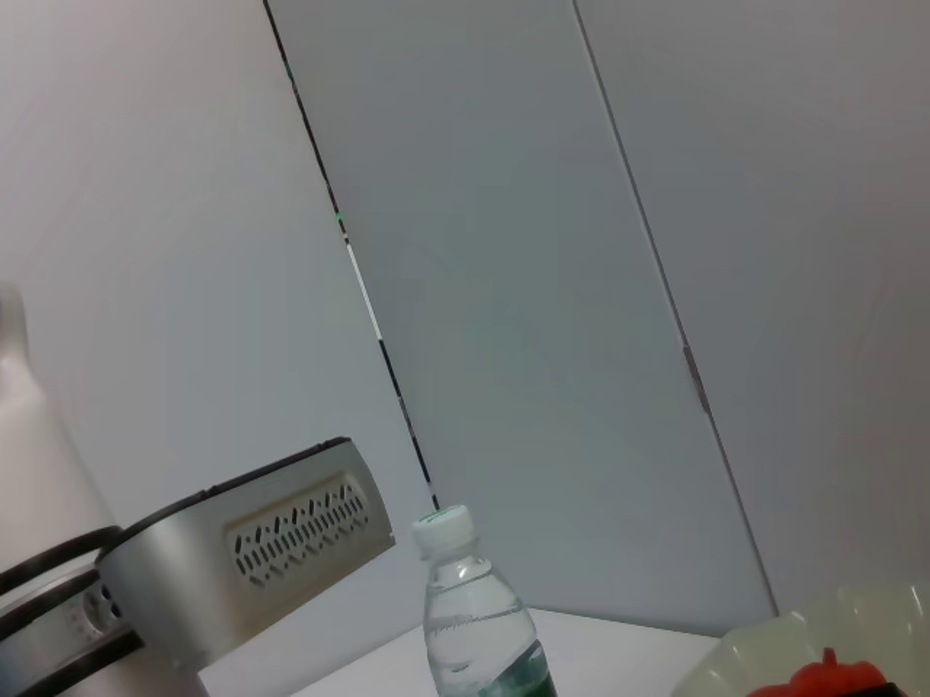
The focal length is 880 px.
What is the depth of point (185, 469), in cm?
81.7
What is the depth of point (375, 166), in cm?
83.3
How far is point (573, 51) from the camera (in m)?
0.59
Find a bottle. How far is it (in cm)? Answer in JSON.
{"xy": [483, 645], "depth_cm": 44.9}
